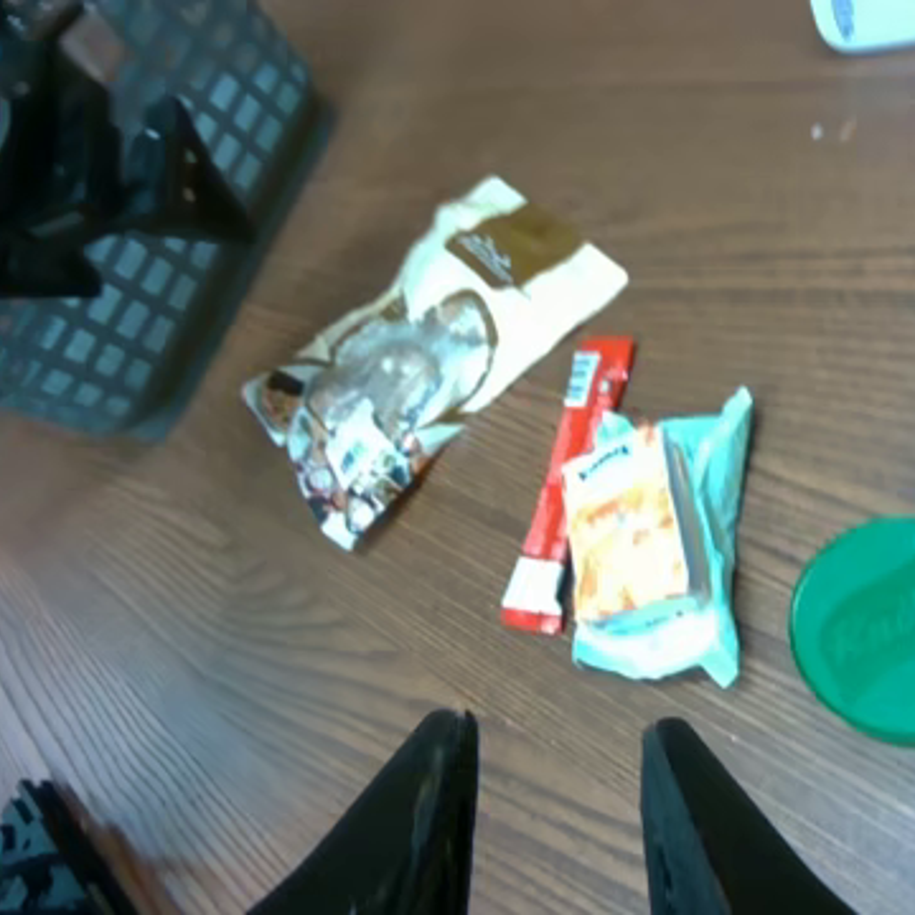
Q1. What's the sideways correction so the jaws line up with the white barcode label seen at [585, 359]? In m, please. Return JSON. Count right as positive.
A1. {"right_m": 0.01}

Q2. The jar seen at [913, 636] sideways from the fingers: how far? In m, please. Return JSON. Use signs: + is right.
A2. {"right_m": 0.10}

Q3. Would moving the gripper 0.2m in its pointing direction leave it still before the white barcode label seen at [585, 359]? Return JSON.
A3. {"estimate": true}

